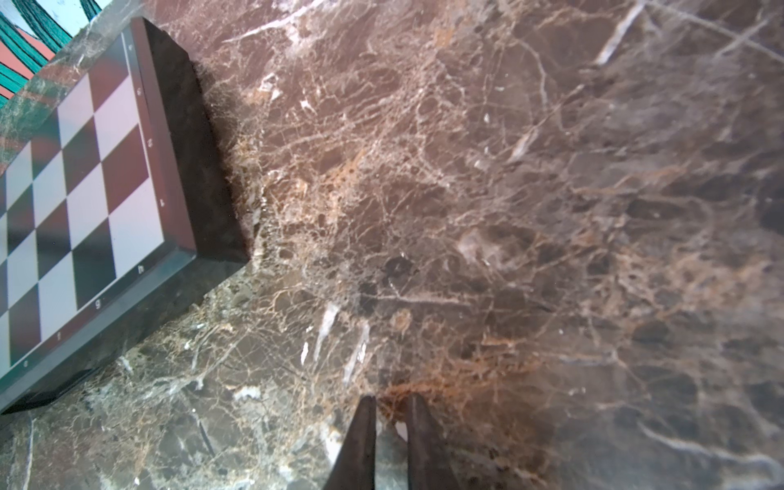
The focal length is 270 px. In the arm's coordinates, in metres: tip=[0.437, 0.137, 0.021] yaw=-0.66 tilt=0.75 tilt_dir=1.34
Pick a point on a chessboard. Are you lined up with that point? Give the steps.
Chessboard: pixel (81, 203)
Where the gripper would land, going straight down: (396, 403)
Error right in the picture: about -0.162 m
Error up in the picture: about 0.082 m
Picture right, in the arm's axes = (cos(yaw), sin(yaw)) = (cos(-0.66), sin(-0.66)) = (0.790, -0.613)
Picture up, in the arm's axes = (-sin(yaw), cos(yaw)) = (0.613, 0.790)
Move = error right * picture right + error up * picture up = -0.162 * (0.790, -0.613) + 0.082 * (0.613, 0.790) = (-0.078, 0.164) m
Goal = tip + move = (0.437, 0.137) + (-0.078, 0.164) = (0.359, 0.301) m
Length of the move = sqrt((-0.078)^2 + 0.164^2) = 0.182 m
Lined up (within 0.02 m)? 0.182 >= 0.02, so no
